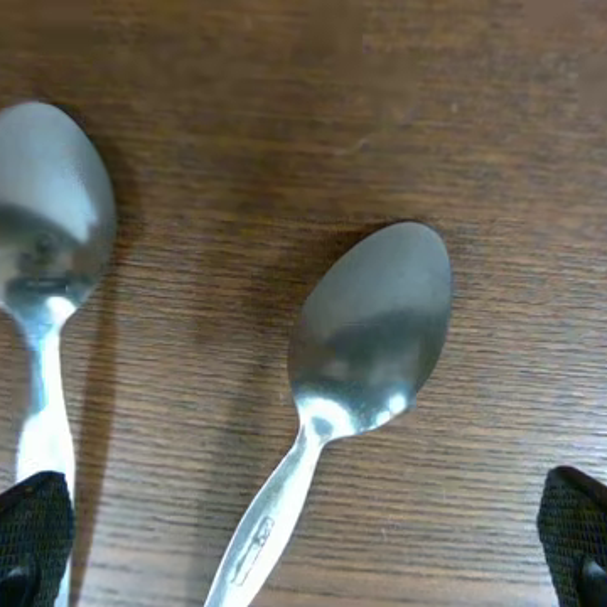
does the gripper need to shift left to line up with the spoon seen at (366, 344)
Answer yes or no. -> No
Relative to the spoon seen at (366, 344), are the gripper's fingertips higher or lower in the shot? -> In the shot, the gripper's fingertips appear lower than the spoon seen at (366, 344).
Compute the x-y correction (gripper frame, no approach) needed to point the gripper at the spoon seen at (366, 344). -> Move the gripper 0.012 m to the right and 0.020 m up.
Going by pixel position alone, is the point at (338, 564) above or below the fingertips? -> In the frame, the point at (338, 564) is below the fingertips.
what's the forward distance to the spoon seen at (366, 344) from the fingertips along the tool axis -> Roughly 0.018 m ahead of the tips.
